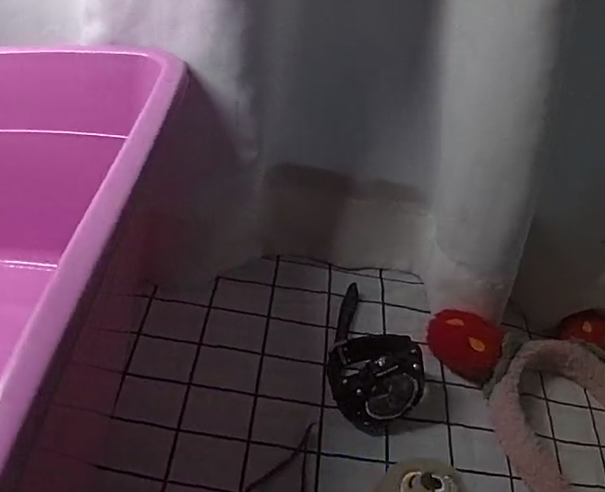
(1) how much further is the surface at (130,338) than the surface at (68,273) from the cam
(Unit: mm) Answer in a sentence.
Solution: The distance from the camera to the surface at (130,338) exceeds that to the surface at (68,273) by 224 mm.
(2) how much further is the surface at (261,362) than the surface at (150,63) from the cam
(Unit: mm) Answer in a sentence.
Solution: The distance from the camera to the surface at (261,362) exceeds that to the surface at (150,63) by 55 mm.
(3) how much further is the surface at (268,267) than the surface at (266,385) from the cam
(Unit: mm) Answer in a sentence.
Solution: The distance from the camera to the surface at (268,267) exceeds that to the surface at (266,385) by 103 mm.
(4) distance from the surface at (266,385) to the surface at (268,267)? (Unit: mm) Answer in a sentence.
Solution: The straight-line distance between the surface at (266,385) and the surface at (268,267) is 131 mm.
